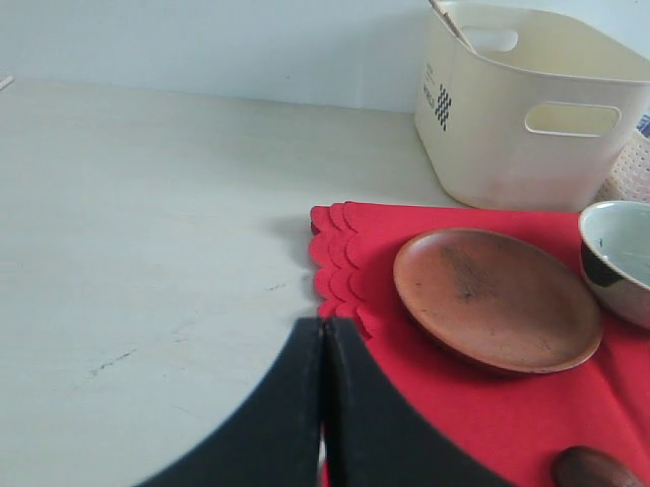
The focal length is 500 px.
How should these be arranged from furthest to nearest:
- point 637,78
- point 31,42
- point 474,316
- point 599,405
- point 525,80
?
point 31,42, point 637,78, point 525,80, point 474,316, point 599,405

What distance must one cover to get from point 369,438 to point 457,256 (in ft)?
1.147

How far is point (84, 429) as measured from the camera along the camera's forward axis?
27.0cm

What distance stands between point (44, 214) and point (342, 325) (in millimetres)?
387

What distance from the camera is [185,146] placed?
533 mm

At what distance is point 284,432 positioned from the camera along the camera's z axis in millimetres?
70

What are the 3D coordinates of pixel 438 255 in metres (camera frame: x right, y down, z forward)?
(0.092, 0.027, 0.401)

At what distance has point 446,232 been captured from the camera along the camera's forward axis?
417 millimetres

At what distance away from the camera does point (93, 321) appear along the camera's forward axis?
0.330m

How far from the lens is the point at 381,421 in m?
0.074

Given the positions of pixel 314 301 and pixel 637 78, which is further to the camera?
pixel 637 78

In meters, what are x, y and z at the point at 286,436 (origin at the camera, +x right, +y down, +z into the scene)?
(-0.005, 0.030, 0.069)

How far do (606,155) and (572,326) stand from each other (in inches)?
6.98

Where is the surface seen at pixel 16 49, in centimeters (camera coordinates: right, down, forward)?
(-37.1, -20.8, 61.2)

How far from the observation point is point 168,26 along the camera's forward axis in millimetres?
597

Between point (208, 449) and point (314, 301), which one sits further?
point (314, 301)

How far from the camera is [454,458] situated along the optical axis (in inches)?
2.56

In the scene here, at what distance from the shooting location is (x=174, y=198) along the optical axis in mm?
453

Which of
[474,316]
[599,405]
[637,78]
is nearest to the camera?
[599,405]

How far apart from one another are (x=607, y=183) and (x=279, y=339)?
0.371 metres

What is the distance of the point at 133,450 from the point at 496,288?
10.46 inches

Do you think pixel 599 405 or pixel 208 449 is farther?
pixel 599 405

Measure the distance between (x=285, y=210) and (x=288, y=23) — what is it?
266mm
